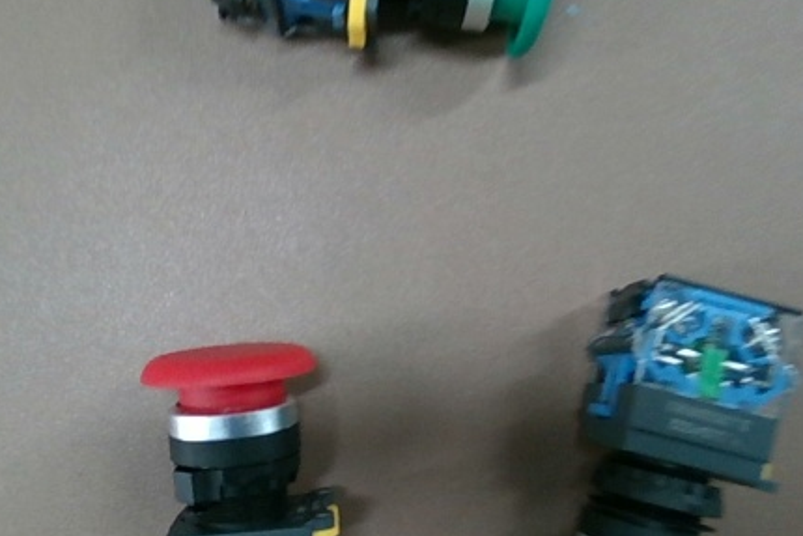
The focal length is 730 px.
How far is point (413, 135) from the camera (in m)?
0.18
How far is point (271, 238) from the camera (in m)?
0.18
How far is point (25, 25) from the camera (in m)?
0.18
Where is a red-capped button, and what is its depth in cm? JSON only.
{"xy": [230, 378], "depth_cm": 15.6}
